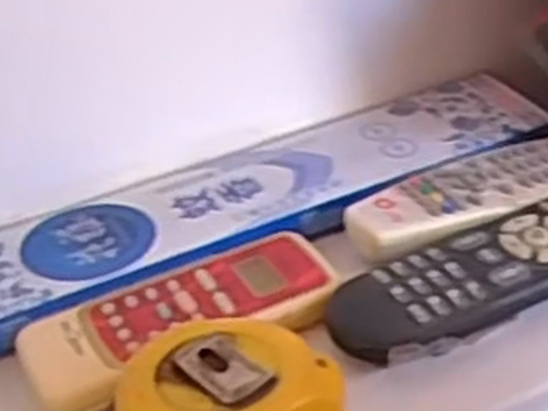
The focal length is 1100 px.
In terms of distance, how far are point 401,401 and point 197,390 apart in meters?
0.088

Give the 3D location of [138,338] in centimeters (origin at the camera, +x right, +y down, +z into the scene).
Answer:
(-5.5, 5.4, 45.9)

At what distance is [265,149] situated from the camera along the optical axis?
564mm

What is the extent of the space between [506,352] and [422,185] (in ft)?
0.339

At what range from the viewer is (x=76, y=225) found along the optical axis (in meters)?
0.523

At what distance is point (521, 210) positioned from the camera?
50.7 centimetres

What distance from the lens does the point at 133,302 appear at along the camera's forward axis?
481 mm

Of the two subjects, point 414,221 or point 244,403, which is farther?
point 414,221

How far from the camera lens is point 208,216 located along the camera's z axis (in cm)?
52.2

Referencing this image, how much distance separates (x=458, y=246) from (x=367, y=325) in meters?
0.067

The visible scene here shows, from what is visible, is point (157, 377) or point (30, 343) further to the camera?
point (30, 343)

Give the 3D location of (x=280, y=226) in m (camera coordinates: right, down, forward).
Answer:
(0.003, 0.010, 0.516)

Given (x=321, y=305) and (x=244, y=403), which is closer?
(x=244, y=403)

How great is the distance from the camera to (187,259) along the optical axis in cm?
49.7

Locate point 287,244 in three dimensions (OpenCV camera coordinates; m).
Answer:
(0.006, 0.018, 0.504)

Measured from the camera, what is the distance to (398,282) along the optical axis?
466 mm

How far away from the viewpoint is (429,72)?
608mm

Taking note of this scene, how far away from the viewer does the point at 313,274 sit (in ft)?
1.591

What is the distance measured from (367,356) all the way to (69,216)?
165 millimetres

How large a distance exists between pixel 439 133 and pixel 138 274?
0.582 ft

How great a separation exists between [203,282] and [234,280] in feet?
0.044
